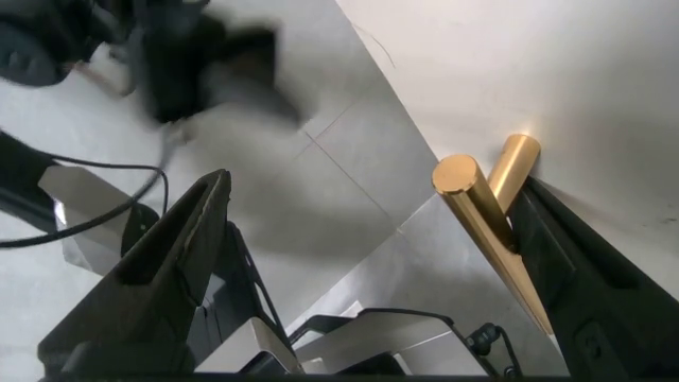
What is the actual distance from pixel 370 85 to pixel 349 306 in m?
0.558

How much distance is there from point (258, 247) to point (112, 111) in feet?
1.273

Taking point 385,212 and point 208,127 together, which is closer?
point 208,127

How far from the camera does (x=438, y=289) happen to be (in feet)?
2.572

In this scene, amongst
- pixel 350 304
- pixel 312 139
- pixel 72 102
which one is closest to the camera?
pixel 72 102

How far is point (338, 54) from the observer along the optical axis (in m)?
0.580

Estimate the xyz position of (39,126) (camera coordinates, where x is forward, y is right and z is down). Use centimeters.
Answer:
(48.8, -42.3, -9.0)

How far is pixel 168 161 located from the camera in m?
0.583

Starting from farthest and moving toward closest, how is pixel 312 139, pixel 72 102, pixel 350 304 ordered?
1. pixel 350 304
2. pixel 312 139
3. pixel 72 102

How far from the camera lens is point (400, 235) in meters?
0.895

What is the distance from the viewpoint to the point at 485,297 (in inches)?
28.22

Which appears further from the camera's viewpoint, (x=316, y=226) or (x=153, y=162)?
(x=316, y=226)

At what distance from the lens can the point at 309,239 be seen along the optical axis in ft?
2.648

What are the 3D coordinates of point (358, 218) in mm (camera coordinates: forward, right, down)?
(823, 43, 65)

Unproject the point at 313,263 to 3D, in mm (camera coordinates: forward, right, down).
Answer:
(859, -64, 180)

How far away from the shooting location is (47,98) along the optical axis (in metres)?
0.471

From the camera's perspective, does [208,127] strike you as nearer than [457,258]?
Yes

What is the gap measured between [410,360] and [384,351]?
42 millimetres

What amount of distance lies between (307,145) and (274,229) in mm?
208

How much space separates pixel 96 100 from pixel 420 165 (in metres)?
0.614

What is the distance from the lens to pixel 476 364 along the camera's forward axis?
481 millimetres

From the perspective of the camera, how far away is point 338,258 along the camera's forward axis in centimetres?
88.1

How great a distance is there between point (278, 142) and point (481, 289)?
20.11 inches
